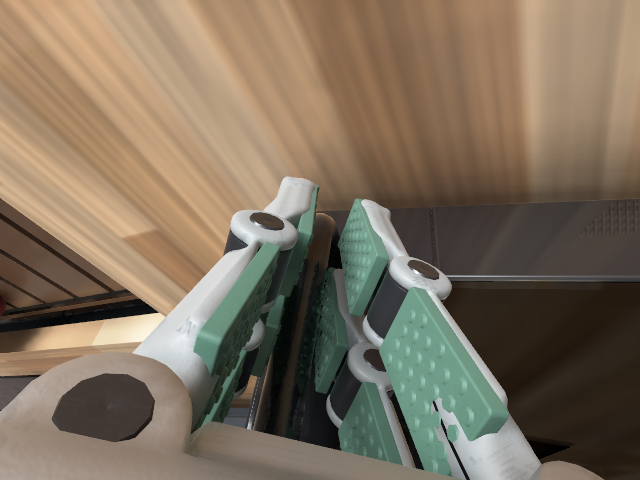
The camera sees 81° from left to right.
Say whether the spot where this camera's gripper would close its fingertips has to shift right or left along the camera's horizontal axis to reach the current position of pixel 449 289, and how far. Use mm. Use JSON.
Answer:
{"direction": "right", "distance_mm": 32}

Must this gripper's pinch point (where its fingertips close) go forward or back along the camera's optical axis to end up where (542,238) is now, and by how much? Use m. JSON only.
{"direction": "forward", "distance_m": 0.044}

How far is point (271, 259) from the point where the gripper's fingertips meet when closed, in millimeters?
56

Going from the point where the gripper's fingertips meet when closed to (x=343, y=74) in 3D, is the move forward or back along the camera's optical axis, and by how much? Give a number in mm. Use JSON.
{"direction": "forward", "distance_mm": 37}

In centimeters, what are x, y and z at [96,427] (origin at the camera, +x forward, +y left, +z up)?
(3.3, 2.0, -1.7)

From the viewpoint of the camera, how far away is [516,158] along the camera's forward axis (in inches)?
7.29

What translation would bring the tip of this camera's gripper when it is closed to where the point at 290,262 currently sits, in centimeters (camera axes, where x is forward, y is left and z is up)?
(-3.3, 0.6, 0.5)

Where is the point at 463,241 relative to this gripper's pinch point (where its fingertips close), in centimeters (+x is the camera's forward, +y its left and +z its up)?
(5.2, -7.1, 1.0)

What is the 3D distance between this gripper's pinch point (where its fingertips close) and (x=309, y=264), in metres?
0.011

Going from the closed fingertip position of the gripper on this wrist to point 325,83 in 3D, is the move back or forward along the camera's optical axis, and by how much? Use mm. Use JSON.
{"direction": "forward", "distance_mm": 41}

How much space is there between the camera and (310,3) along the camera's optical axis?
0.478 feet

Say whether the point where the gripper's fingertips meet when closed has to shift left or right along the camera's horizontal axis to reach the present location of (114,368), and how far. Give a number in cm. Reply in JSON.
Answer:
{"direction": "left", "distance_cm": 2.0}

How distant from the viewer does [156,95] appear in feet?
0.613

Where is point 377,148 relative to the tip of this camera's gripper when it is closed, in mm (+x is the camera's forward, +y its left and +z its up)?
(64, -31, 58)

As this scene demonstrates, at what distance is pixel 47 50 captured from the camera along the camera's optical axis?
0.177m

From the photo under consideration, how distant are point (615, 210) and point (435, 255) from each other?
86 millimetres

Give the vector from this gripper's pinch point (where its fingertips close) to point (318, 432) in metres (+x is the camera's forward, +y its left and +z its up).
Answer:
(0.008, -0.001, -0.060)

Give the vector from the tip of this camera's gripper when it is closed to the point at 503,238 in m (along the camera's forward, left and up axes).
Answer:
(0.048, -0.089, 0.012)

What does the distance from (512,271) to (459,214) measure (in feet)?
0.134
